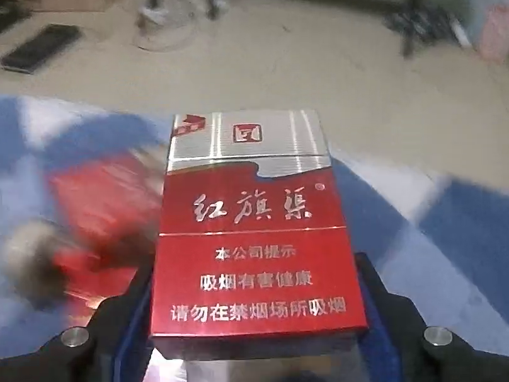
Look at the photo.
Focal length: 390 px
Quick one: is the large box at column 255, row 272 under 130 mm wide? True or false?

true

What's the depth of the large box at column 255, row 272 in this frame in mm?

94

